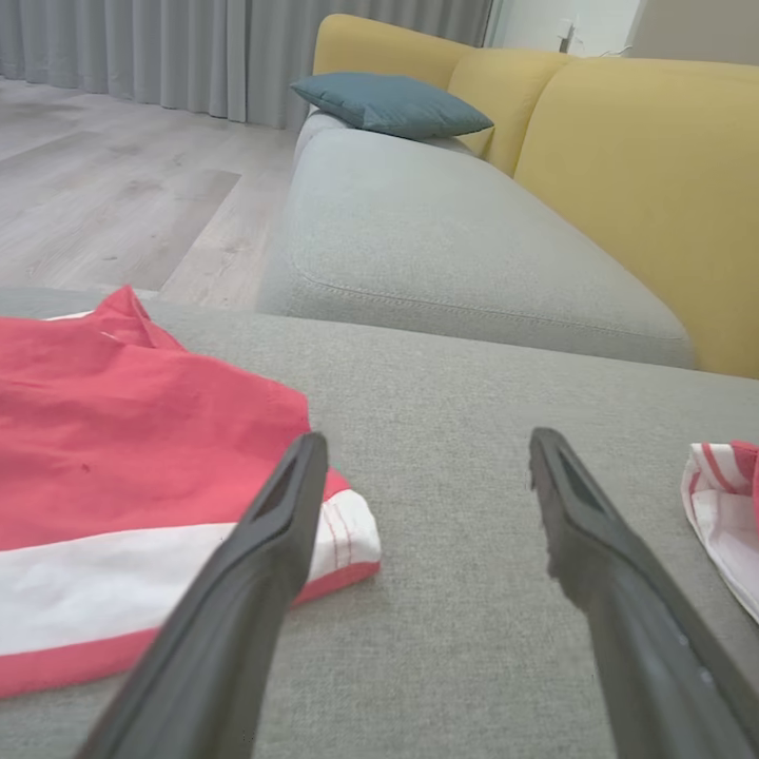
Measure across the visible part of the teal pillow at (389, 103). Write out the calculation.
Physical size ≈ 64.8 cm
Opposite edges: (293, 84), (492, 125)
Size in the image = √((492 - 293)² + (125 - 84)²) = 203 px
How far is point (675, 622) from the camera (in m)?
0.064
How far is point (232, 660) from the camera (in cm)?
6.2
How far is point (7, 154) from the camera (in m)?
1.710
